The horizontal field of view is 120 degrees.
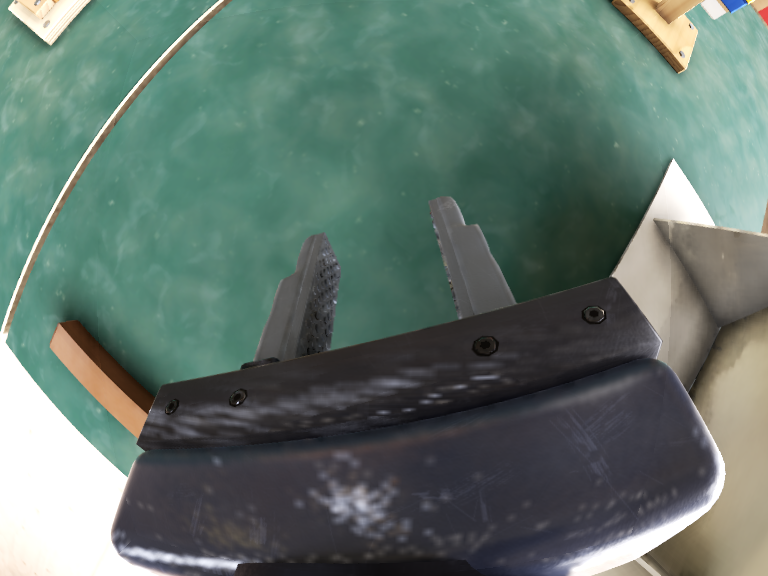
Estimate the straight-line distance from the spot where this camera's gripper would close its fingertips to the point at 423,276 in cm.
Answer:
11.5

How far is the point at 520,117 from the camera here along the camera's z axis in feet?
0.883

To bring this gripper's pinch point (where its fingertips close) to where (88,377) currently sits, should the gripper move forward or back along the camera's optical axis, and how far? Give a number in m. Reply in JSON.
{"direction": "forward", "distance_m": 0.059}

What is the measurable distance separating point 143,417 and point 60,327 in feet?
0.336

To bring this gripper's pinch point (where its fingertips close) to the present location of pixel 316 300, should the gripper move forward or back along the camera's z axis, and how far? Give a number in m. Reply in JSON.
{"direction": "back", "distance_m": 0.034}

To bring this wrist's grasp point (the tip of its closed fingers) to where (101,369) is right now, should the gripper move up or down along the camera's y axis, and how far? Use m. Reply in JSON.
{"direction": "down", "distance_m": 0.084}

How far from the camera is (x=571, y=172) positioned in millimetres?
275

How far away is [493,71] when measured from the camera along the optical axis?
10.45 inches

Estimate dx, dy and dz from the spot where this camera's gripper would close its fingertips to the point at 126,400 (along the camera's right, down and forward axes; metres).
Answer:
(-0.193, 0.107, 0.064)

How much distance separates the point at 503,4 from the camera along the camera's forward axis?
265mm

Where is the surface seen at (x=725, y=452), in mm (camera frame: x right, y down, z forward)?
(261, 126, 171)

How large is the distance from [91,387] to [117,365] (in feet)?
0.099

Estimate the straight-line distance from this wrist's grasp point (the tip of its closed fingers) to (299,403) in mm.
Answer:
102

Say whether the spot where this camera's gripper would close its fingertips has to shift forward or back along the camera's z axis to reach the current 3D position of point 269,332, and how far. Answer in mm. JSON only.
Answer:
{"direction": "back", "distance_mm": 48}

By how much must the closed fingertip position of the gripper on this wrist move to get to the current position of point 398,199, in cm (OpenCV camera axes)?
(1.1, -4.2, 10.6)

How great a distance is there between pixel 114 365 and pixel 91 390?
0.096 ft

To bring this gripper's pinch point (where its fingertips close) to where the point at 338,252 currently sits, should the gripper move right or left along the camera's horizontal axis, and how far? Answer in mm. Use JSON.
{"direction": "left", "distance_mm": 32}

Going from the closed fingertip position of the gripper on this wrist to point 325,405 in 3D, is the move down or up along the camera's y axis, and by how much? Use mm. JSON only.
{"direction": "down", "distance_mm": 43}

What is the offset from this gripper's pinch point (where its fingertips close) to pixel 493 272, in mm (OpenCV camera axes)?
(30, 18, -59)

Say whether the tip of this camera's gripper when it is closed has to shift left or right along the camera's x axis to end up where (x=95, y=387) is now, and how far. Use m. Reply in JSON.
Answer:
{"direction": "left", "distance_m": 0.223}
